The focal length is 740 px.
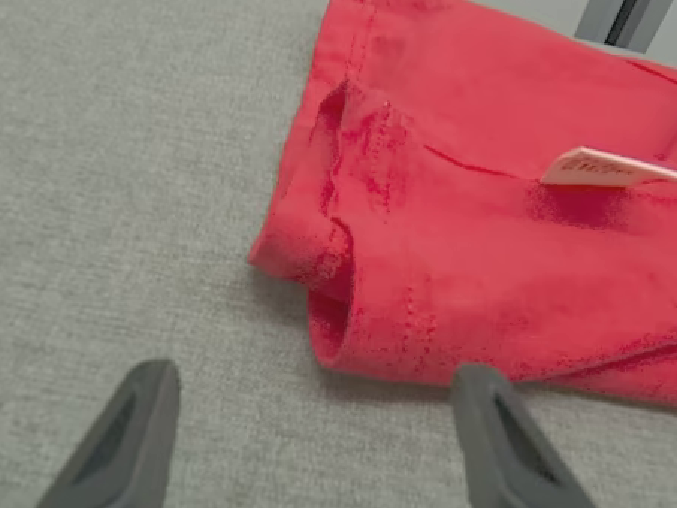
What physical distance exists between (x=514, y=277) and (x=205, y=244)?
0.246 ft

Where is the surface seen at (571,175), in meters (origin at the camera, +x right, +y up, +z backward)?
(0.061, 0.020, -0.195)

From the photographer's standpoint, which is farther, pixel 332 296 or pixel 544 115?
pixel 544 115

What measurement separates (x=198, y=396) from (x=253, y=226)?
0.187 ft

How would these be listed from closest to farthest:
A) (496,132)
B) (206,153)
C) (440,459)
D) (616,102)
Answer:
(440,459)
(206,153)
(496,132)
(616,102)

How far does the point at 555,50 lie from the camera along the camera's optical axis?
29.2cm

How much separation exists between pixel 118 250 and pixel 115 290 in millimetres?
14

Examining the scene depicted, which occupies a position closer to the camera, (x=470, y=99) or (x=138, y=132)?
(x=138, y=132)

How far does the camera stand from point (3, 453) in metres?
0.128

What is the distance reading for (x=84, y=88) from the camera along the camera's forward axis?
229 mm

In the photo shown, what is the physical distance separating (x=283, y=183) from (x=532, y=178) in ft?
0.243

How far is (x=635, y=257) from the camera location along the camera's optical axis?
0.567ft

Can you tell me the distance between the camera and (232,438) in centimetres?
13.9

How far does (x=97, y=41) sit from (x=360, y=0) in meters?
0.100

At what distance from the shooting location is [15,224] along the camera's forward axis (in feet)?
0.572

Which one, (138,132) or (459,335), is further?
(138,132)

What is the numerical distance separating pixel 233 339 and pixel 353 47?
0.147 metres

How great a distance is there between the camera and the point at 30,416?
0.444 feet

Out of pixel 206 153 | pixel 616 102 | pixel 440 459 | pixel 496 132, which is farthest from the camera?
pixel 616 102

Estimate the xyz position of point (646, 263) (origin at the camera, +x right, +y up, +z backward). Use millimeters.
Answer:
(72, -2, -171)

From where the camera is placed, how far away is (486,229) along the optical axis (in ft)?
0.599

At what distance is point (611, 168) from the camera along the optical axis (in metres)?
0.192

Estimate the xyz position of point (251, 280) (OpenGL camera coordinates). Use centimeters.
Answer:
(-2.1, -0.6, -17.3)
